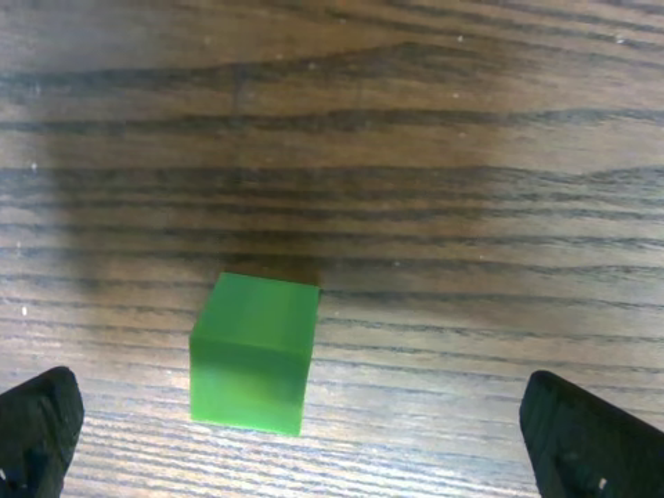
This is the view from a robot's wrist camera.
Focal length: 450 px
Input: So how far is the wooden table near x=526, y=165 from the green cube near x=256, y=352?
Output: Around 7 cm.
Input: What's the z-distance of the green cube near x=256, y=352 from the camera?
Output: Around 9 cm.
Input: Distance from the surface at x=436, y=119 to the surface at x=284, y=287?
Output: Around 5 cm.
Input: Work out how far the wooden table near x=526, y=165 is from the camera's viewpoint.
Output: Around 10 cm.
Input: Which is the more distant of the surface at x=284, y=287 and the surface at x=192, y=457?
Output: The surface at x=192, y=457.
Input: What depth would a depth sensor at the camera report for the surface at x=436, y=119?
Output: Around 10 cm.
Input: Please report the distance between the lens and the surface at x=383, y=152.
Output: Around 10 cm.
